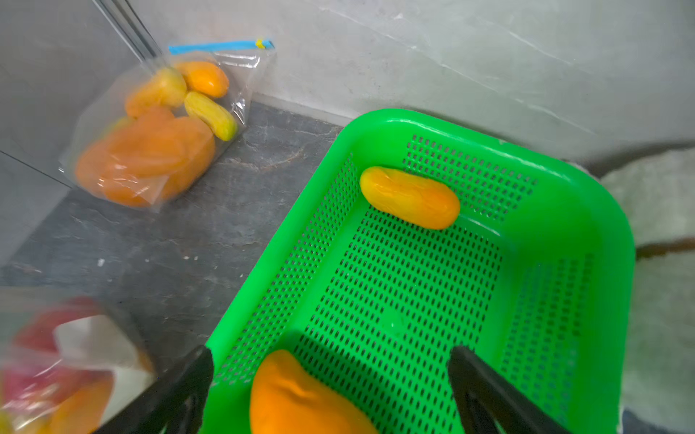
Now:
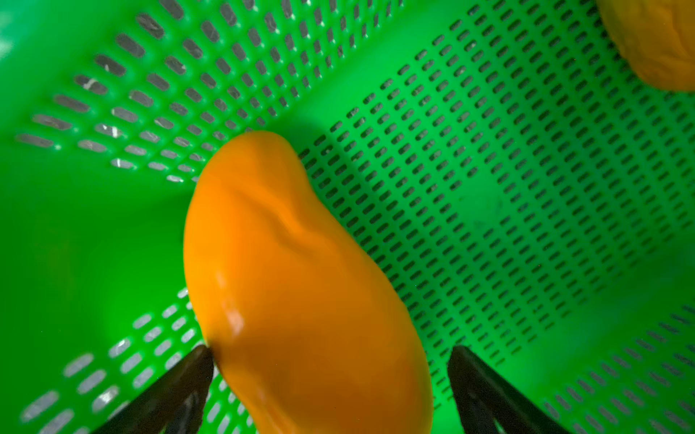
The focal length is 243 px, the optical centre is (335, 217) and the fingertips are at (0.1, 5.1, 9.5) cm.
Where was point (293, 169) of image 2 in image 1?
[291, 366]
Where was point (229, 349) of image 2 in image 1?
out of view
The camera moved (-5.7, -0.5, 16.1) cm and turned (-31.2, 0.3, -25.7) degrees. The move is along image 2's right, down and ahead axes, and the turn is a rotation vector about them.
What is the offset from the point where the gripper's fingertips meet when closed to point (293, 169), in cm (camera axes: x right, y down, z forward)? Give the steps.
Match in image 1: (291, 366)
Lens distortion: small, but non-square pixels can throw off triangulation
Depth by eye ≈ 11.3 cm
Right of the camera = (x − centre x) × depth / focal length = (293 − 335) × 11.3 / 243 = -2.0 cm
Down from the camera = (y − centre y) × depth / focal length = (169 − 217) × 11.3 / 243 = -2.2 cm
From the fingertips = (right, down, depth) − fingertips = (-2.0, -2.2, 11.3) − (0.1, 5.1, 9.5) = (-2.1, -7.3, 1.8) cm
Between the fingers? no
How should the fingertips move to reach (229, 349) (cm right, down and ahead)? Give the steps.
Match in image 1: out of view, so can't triangulate
Depth by eye ≈ 8.9 cm
Right of the camera ≈ -3.9 cm
Down from the camera ≈ 4.5 cm
From the fingertips = (right, down, depth) − fingertips = (-3.9, 4.5, 8.9) − (0.1, 5.1, 9.5) = (-4.0, -0.6, -0.6) cm
Between the fingers? maybe
